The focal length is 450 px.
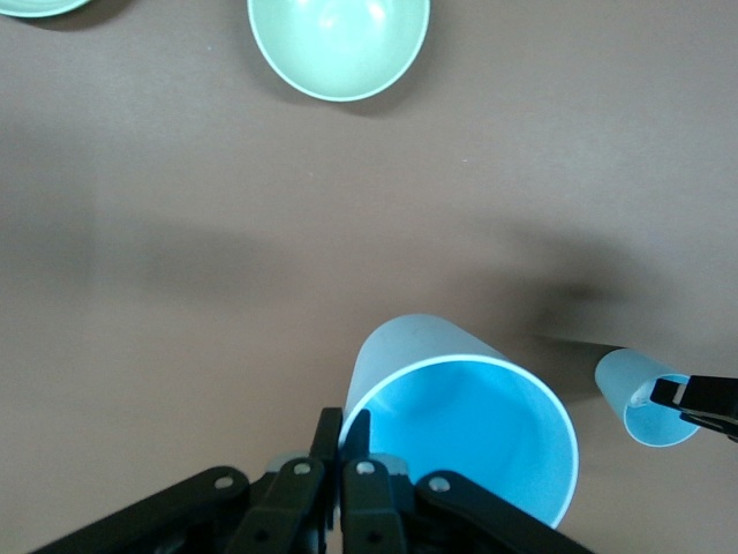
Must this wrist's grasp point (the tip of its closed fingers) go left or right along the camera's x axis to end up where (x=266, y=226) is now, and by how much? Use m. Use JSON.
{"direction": "left", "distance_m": 0.091}

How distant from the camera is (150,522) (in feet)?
0.312

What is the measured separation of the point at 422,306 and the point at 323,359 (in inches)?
4.64

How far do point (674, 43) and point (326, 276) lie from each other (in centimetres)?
38.3

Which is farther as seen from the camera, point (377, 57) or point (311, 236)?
point (311, 236)

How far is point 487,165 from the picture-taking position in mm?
423

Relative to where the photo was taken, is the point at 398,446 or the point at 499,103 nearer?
the point at 398,446

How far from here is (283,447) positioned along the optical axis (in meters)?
0.498

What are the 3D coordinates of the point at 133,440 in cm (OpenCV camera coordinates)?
(-26.3, 17.4, 48.7)

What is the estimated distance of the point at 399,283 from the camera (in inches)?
17.76

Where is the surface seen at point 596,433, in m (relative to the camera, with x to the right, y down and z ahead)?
(0.259, 0.175, 0.513)

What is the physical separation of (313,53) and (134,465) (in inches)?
18.46

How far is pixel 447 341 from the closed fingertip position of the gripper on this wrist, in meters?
0.056

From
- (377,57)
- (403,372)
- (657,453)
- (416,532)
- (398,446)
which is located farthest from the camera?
(657,453)

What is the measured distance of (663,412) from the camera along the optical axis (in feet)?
1.416

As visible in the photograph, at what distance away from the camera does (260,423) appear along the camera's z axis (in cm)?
48.8

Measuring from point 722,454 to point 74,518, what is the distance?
76.5cm

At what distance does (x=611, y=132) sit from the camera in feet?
1.375

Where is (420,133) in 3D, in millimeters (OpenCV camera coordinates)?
(44, -137, 411)

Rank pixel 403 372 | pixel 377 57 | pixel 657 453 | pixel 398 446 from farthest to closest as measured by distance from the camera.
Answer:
pixel 657 453 > pixel 377 57 > pixel 398 446 > pixel 403 372

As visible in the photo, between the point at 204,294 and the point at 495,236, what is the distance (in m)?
0.294

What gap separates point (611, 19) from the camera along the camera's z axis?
1.287ft

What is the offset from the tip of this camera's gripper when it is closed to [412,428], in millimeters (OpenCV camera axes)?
(30, 10, 56)

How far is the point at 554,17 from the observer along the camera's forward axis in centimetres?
38.9

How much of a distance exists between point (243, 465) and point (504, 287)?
1.141ft

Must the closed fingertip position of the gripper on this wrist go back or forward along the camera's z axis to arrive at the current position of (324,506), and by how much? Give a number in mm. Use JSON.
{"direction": "back", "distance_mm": 45}
